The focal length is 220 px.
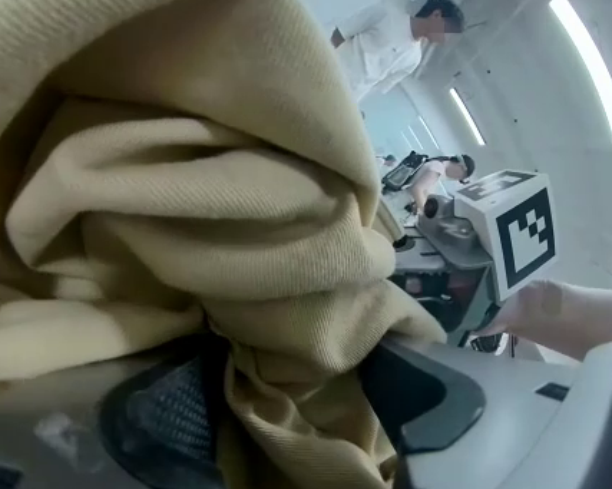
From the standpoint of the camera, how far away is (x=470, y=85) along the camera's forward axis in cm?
311.2

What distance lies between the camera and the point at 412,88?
3864 millimetres

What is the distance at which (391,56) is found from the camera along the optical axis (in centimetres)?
90.7

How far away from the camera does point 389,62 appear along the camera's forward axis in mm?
938

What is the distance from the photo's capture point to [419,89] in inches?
150.31

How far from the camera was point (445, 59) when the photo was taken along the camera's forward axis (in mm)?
3105
